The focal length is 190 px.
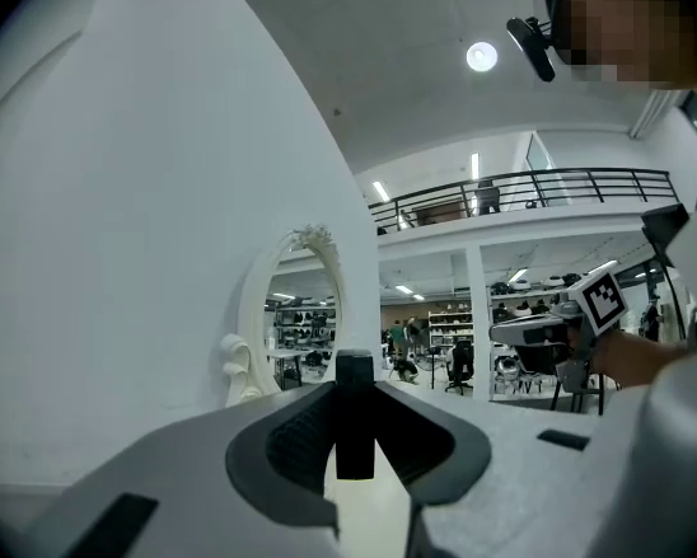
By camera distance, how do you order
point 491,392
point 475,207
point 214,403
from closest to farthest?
point 214,403
point 491,392
point 475,207

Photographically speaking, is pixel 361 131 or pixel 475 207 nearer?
pixel 475 207

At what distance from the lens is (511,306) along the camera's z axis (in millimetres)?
2428

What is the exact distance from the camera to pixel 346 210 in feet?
3.77

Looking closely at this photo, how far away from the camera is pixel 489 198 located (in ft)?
9.53

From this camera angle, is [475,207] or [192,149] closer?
[192,149]

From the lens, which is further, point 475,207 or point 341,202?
point 475,207

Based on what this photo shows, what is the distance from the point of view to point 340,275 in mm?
871

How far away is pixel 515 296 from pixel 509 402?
165.0 centimetres

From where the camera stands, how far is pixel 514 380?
6.958 feet

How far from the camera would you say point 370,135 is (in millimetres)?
3751

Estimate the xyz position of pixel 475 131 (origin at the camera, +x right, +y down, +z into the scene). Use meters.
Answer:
(2.585, -3.089, 3.002)

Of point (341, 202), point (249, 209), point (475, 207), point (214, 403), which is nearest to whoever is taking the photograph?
point (214, 403)

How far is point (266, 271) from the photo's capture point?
1.671ft

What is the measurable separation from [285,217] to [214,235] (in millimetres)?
295

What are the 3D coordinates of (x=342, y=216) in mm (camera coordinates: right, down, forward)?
(-33, -364, 1094)

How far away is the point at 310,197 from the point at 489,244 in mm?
2897

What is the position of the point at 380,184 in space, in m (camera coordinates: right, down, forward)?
(0.907, -2.666, 5.112)

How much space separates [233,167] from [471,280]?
3.02m

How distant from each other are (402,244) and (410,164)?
101.99 inches

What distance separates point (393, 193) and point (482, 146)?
270.5cm

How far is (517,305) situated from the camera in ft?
7.86

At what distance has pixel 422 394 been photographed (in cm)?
8.8
